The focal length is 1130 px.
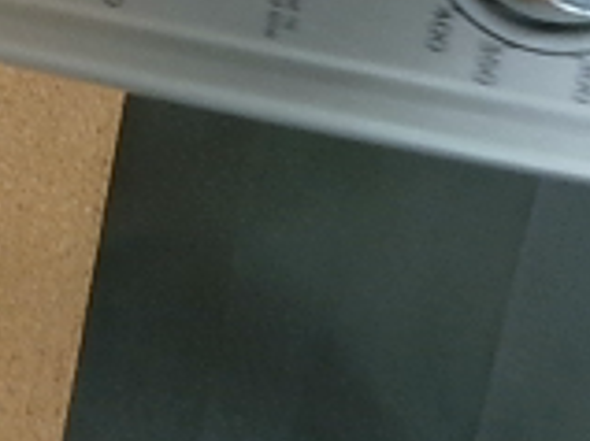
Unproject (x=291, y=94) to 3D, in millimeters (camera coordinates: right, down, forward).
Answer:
(-1, -18, 163)

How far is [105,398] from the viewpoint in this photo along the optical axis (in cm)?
56.1

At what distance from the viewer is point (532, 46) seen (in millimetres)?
161

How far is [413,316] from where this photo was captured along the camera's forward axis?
0.519 meters

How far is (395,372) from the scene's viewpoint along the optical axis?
527mm

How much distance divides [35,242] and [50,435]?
0.392ft

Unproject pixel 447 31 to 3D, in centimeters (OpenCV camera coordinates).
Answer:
(2.2, -2.7, 16.0)

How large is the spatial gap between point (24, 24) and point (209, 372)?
39.5 centimetres

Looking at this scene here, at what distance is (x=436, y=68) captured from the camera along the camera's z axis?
0.530ft

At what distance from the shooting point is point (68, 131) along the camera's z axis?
473mm

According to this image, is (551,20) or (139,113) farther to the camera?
(139,113)

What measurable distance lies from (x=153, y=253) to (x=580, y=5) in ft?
1.365

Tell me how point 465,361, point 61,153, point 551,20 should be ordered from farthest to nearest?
point 465,361, point 61,153, point 551,20

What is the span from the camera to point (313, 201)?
0.520m

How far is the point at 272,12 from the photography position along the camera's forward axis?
0.162 meters

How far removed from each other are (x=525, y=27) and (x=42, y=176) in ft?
1.068

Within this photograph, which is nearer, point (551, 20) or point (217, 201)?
point (551, 20)

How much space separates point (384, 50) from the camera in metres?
0.161

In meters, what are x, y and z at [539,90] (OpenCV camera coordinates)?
(0.035, -0.019, 0.162)

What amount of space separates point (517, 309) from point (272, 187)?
124mm

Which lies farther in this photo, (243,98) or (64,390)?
(64,390)

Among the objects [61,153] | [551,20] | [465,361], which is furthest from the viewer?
[465,361]

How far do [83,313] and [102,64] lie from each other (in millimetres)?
397
